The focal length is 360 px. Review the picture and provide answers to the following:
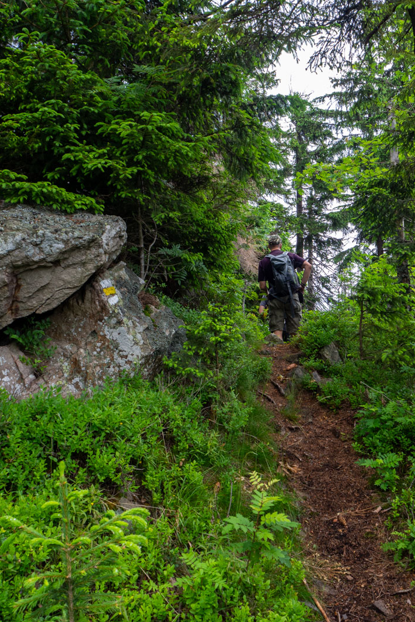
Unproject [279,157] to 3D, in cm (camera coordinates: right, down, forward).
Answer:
(136, -292, 693)

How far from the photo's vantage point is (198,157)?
6361mm

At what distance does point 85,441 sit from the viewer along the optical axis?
11.5 feet

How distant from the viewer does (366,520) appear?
4.13m

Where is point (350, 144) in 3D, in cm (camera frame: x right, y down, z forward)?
(640, -746, 1638)

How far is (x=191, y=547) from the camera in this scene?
10.4 feet

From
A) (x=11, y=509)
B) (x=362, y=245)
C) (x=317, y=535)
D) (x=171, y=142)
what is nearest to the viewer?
(x=11, y=509)

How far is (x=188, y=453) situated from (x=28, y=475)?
1758 mm

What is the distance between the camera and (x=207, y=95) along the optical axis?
21.3 feet

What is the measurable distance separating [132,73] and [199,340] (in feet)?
18.1

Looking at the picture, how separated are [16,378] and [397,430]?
4.94 metres

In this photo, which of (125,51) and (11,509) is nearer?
(11,509)

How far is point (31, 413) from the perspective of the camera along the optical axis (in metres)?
3.69

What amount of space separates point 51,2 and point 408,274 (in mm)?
8148

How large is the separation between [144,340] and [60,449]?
211cm

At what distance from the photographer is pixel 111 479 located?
346cm

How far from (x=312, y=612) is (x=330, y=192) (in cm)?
1985

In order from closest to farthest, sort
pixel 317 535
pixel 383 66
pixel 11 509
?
1. pixel 11 509
2. pixel 317 535
3. pixel 383 66

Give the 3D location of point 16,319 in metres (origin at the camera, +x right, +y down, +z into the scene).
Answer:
(-2.54, 0.12, 4.79)

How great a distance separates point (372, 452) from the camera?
4.95 m

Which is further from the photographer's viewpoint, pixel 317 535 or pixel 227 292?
pixel 227 292

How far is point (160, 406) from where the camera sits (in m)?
4.51
